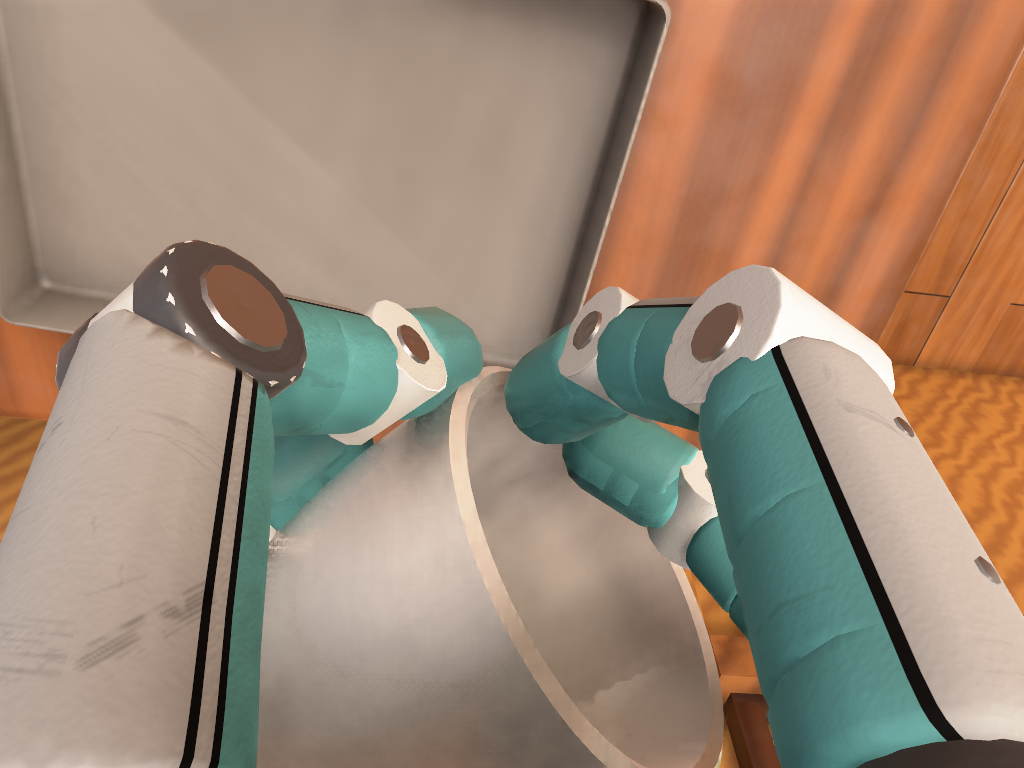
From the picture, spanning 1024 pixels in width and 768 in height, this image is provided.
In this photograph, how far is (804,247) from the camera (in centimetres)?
48.6

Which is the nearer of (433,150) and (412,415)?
(412,415)

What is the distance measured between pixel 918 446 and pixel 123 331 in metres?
0.071

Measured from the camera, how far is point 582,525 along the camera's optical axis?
0.166 metres

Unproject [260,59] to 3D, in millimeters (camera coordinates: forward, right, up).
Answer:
(408, -145, 187)

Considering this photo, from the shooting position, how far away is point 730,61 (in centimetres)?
41.8

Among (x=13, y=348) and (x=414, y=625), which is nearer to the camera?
(x=414, y=625)

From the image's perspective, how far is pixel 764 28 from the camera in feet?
1.339

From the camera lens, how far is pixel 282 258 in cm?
47.8

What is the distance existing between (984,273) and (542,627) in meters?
1.557

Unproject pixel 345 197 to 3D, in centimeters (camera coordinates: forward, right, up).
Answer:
(45.5, -10.7, 12.0)

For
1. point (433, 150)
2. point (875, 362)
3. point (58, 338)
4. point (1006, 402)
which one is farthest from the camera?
point (1006, 402)

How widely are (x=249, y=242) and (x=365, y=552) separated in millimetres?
413

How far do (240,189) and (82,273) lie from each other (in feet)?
0.431

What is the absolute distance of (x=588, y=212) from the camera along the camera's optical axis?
0.462 metres

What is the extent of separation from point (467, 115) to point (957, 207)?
124.1 cm

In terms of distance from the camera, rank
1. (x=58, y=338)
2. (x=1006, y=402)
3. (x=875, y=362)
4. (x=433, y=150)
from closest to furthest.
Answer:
(x=875, y=362)
(x=433, y=150)
(x=58, y=338)
(x=1006, y=402)

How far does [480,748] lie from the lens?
0.096 meters

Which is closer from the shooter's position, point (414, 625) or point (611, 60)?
point (414, 625)

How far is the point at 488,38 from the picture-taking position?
0.405 m

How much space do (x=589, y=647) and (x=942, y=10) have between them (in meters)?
0.432

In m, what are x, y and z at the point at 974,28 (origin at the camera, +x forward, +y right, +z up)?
(0.411, 0.268, 0.206)

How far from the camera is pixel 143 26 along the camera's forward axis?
1.302 feet
